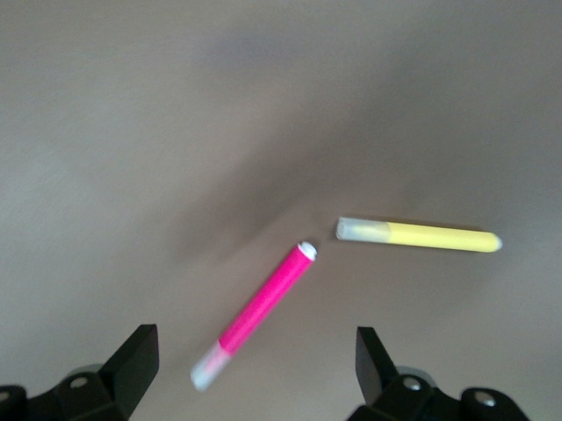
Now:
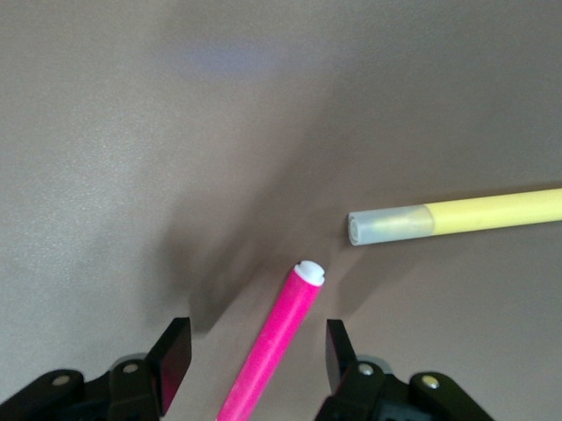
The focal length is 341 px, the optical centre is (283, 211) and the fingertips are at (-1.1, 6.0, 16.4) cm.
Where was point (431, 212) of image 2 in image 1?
[390, 228]
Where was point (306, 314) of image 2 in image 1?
[296, 279]
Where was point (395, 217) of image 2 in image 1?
[368, 226]
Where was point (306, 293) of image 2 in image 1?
[303, 263]
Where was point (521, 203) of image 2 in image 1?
[443, 233]
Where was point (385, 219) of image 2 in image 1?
[361, 226]
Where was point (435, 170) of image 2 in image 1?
[397, 202]
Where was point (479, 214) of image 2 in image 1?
[417, 235]
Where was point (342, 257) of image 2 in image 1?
[328, 245]
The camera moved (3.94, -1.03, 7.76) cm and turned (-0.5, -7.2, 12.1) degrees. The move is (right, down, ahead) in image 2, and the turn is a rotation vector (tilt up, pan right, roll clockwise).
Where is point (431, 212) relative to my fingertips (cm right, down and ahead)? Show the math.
Match in image 1: (390, 228)
Lens distortion: small
Corrected for the turn = (390, 228) rotated by (0.5, 7.2, -12.1) degrees = (440, 197)
Disparity in y = 197 - 212 = -15 px
Pixels from centre = 197 - 211 = -14 px
Depth = (focal length * move down - pixels from centre * move ahead) / disparity = (341 * (-1.03) - (-14) * 7.76) / (-15) = (-351.23 - (-108.64)) / (-15) = -242.59 / (-15) = 16.2 cm
Right of the camera = (x - centre x) * depth / focal length = (431 - 283) * 16.2 / 341 = 7.0 cm
Down from the camera = (y - centre y) * depth / focal length = (212 - 211) * 16.2 / 341 = 0.0 cm
Offset = (right, down, depth) - fingertips = (7.0, 0.0, 16.2) - (-1.1, 6.0, 16.4) = (8.1, -6.0, -0.2) cm
Between the fingers? no
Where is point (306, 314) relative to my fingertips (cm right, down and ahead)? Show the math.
Match in image 1: (296, 279)
Lens distortion: small
Corrected for the turn = (296, 279) rotated by (0.5, 7.2, -12.1) degrees = (353, 268)
Disparity in x = 353 - 306 = 47 px
Pixels from centre = 353 - 283 = 70 px
Depth = (focal length * move right - pixels from centre * move ahead) / disparity = (341 * 3.94 - 70 * 7.76) / 47 = (1343.54 - 543.2) / 47 = 800.34 / 47 = 17.0 cm
Right of the camera = (x - centre x) * depth / focal length = (306 - 283) * 17.0 / 341 = 1.1 cm
Down from the camera = (y - centre y) * depth / focal length = (314 - 211) * 17.0 / 341 = 5.1 cm
Offset = (right, down, depth) - fingertips = (1.1, 5.1, 17.0) - (-1.1, 6.0, 16.4) = (2.2, -0.9, 0.6) cm
Between the fingers? maybe
